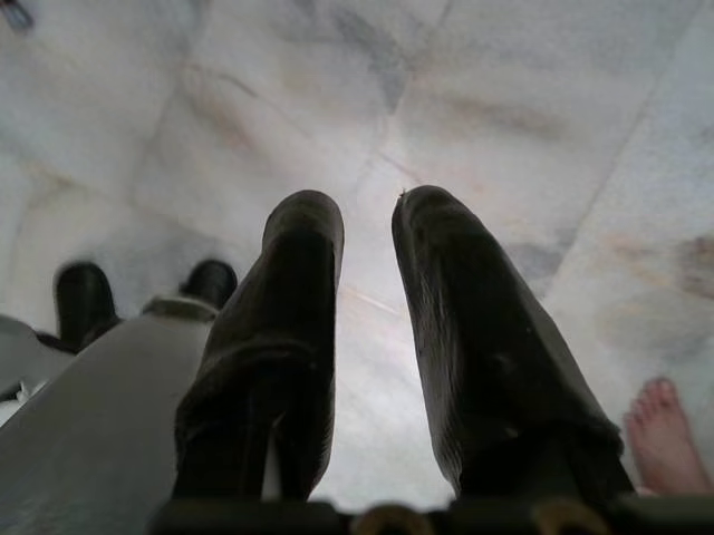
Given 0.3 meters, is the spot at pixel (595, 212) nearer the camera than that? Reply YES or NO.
NO
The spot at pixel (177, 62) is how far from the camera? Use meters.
Approximately 0.597 meters.
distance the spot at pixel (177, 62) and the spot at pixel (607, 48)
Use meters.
My estimate is 0.620 meters.
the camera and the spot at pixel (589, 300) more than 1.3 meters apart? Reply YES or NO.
NO
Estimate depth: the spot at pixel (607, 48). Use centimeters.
Close to 66.2 centimeters.
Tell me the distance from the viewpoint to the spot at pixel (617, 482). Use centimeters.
I'd estimate 6.9 centimeters.
